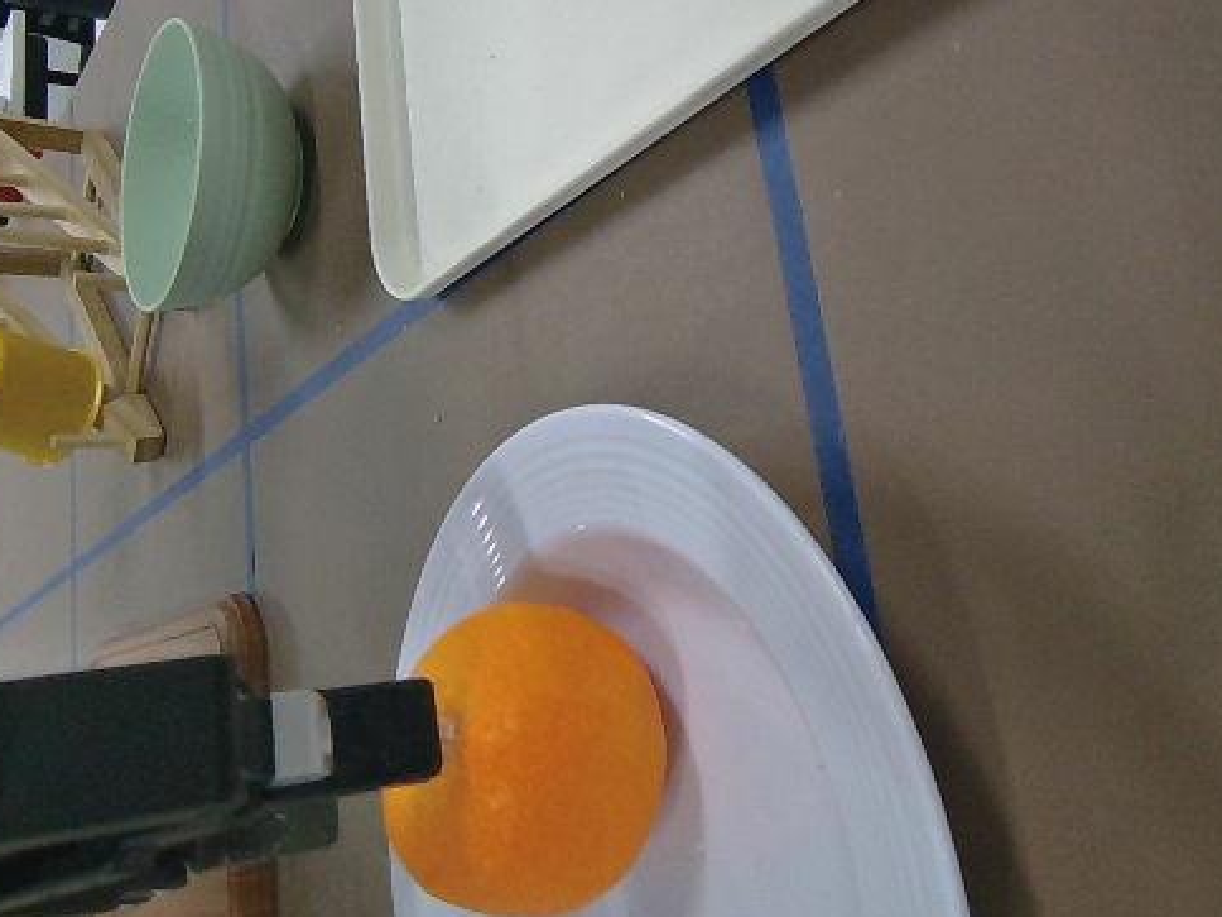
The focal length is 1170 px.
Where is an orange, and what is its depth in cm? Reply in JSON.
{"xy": [533, 819], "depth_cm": 26.3}
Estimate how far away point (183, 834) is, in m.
0.225
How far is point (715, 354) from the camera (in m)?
0.305
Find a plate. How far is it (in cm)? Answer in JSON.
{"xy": [804, 814], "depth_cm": 25.3}
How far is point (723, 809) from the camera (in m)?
0.275
